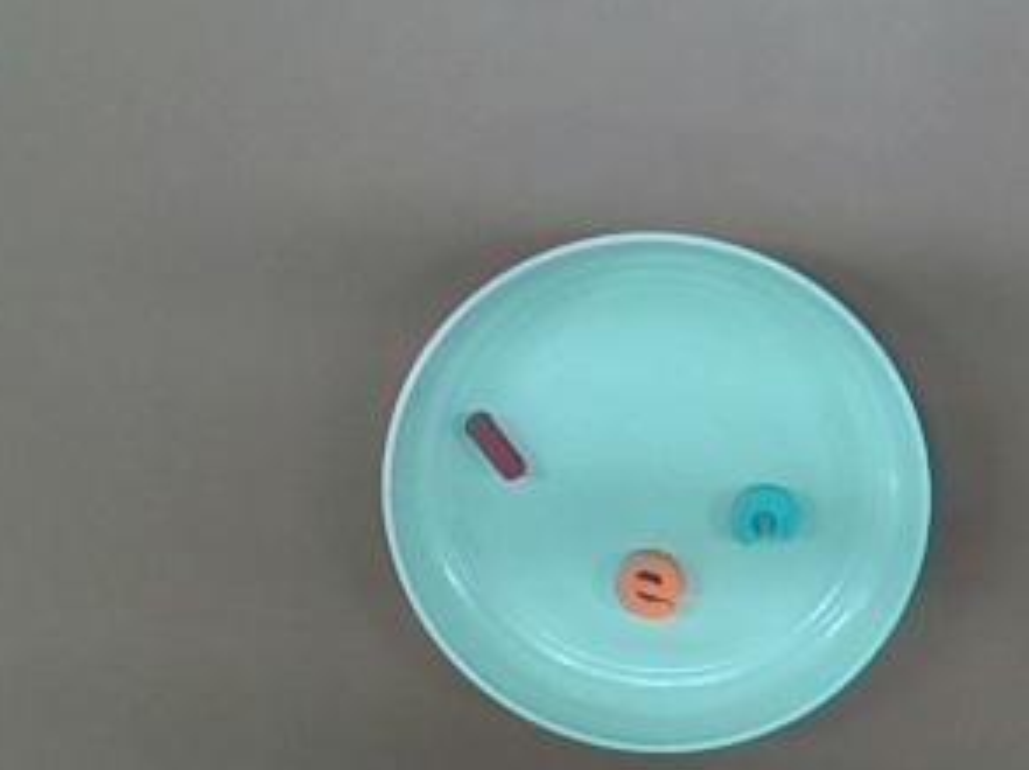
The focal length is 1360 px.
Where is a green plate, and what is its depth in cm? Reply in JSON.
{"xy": [659, 372], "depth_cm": 50.1}
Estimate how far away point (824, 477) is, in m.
0.507
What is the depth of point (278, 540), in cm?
52.4
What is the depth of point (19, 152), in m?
0.493
